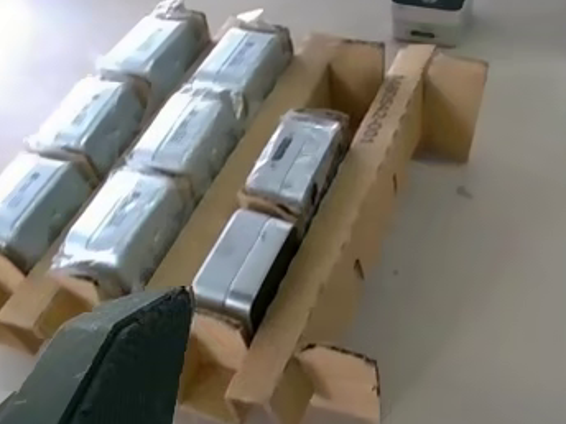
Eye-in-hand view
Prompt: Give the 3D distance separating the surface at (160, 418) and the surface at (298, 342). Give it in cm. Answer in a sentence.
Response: The real-world distance between the surface at (160, 418) and the surface at (298, 342) is approximately 11.1 centimeters.

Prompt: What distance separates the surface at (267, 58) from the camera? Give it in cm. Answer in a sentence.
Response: The range from the camera to the surface at (267, 58) is 28.3 centimeters.

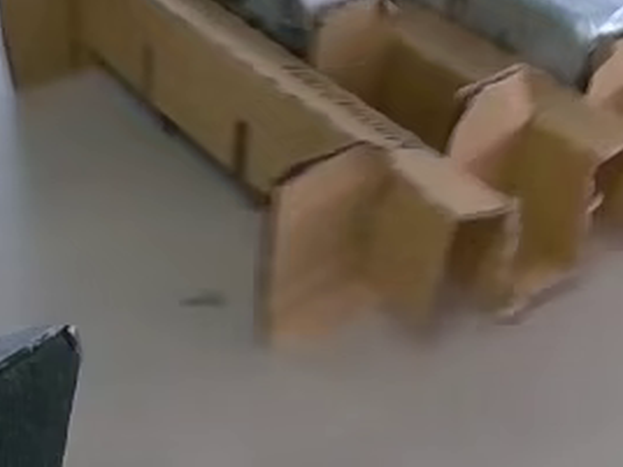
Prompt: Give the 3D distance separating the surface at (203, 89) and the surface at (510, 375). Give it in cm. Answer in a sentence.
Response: The real-world distance between the surface at (203, 89) and the surface at (510, 375) is approximately 10.5 centimeters.

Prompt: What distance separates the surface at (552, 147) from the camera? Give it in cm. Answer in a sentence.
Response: The range from the camera to the surface at (552, 147) is 21.1 centimeters.

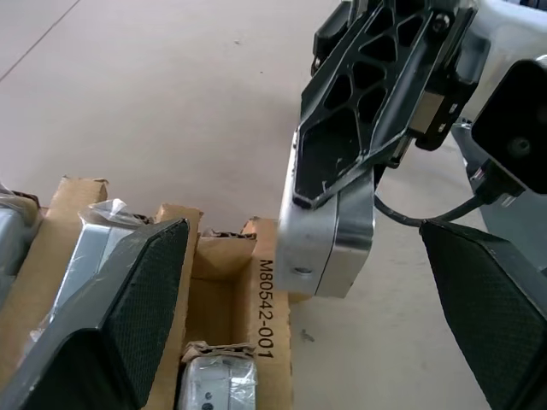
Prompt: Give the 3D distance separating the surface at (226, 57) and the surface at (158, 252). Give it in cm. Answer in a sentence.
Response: The real-world distance between the surface at (226, 57) and the surface at (158, 252) is approximately 24.1 centimeters.

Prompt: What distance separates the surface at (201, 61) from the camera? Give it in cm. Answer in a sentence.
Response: The range from the camera to the surface at (201, 61) is 26.4 centimeters.

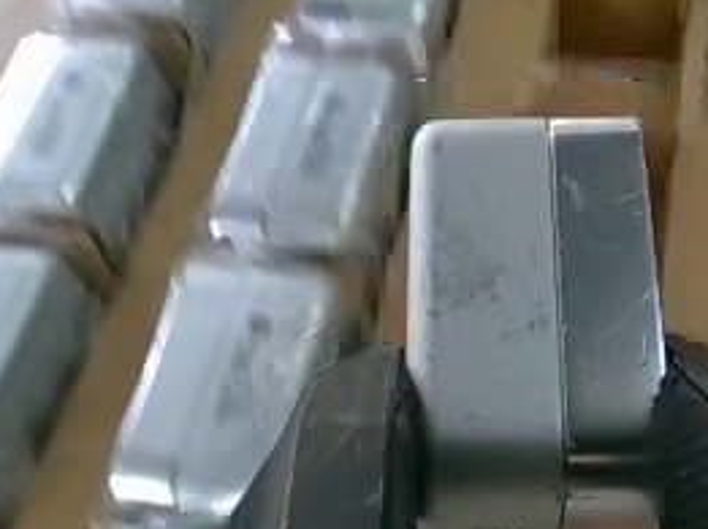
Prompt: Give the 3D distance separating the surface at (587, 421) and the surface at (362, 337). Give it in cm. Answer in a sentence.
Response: The real-world distance between the surface at (587, 421) and the surface at (362, 337) is approximately 7.2 centimeters.

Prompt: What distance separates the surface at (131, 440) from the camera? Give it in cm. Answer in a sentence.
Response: The range from the camera to the surface at (131, 440) is 14.1 centimeters.

